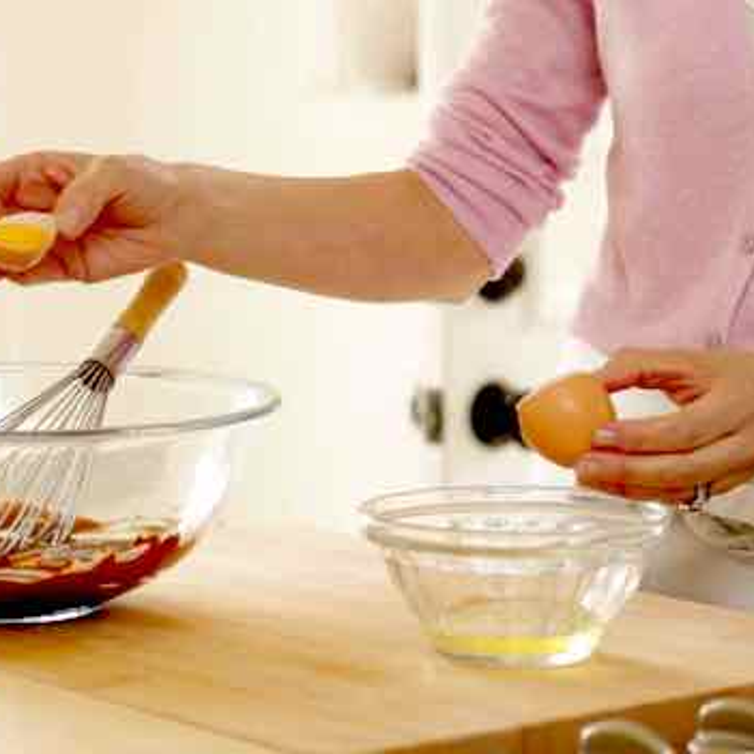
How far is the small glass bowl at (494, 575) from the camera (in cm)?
157.3
